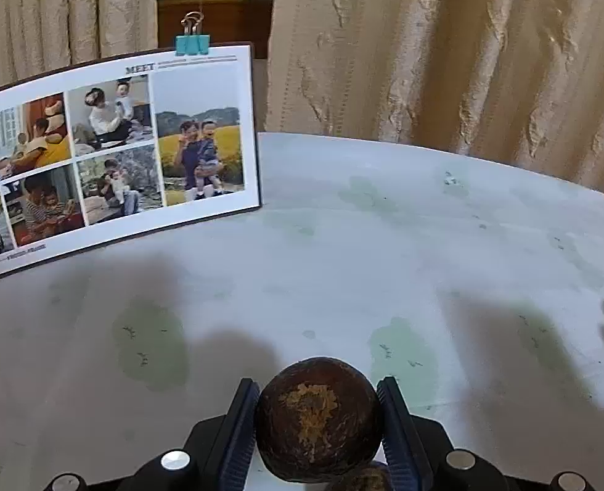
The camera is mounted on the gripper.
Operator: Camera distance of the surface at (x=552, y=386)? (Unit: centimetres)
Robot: Around 20.6 cm
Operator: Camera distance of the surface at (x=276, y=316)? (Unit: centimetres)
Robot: Around 23.8 cm
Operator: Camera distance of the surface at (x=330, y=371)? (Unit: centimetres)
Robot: Around 11.4 cm
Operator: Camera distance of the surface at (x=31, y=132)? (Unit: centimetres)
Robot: Around 22.0 cm
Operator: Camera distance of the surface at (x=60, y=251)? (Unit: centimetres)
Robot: Around 25.8 cm
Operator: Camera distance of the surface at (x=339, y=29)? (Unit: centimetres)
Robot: Around 53.2 cm
